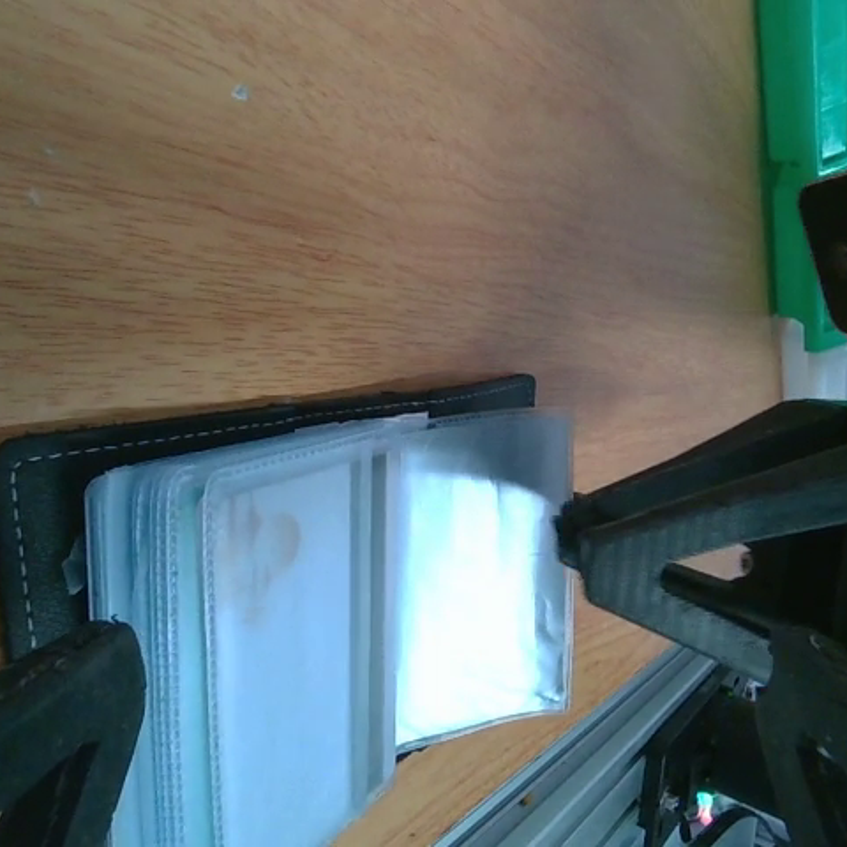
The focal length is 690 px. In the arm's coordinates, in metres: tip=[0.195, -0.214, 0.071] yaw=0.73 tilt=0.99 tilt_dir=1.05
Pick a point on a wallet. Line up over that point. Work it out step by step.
Wallet: pixel (39, 475)
Spot straight below the gripper: (231, 578)
Offset right in the picture: about -0.025 m
Offset up in the picture: about 0.021 m
Picture right, in the arm's axes = (cos(yaw), sin(yaw)) = (cos(0.73), sin(0.73)) = (0.745, 0.667)
Picture up, in the arm's axes = (-sin(yaw), cos(yaw)) = (-0.667, 0.745)
Move = offset right * picture right + offset up * picture up = -0.025 * (0.745, 0.667) + 0.021 * (-0.667, 0.745) = (-0.033, -0.001) m
Goal = tip + move = (0.195, -0.214) + (-0.033, -0.001) = (0.162, -0.215) m
Length of the move = sqrt((-0.033)^2 + (-0.001)^2) = 0.033 m
Lined up before the move (within 0.02 m)? 0.033 >= 0.02, so no
